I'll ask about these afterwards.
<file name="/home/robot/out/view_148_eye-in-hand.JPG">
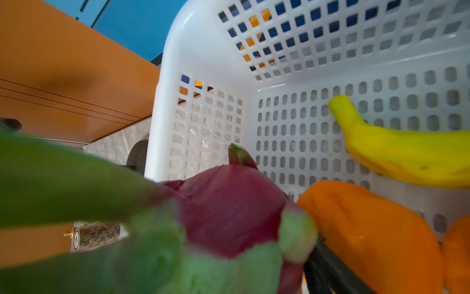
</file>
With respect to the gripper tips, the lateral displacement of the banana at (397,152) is 11 cm right.
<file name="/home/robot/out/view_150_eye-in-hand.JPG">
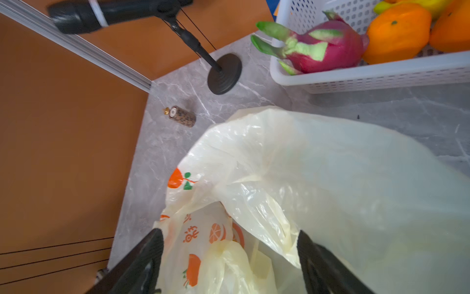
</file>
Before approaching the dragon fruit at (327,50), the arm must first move 13 cm right and 9 cm up.
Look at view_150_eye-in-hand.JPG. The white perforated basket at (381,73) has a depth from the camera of 18 cm.
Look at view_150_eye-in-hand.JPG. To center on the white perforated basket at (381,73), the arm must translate right.
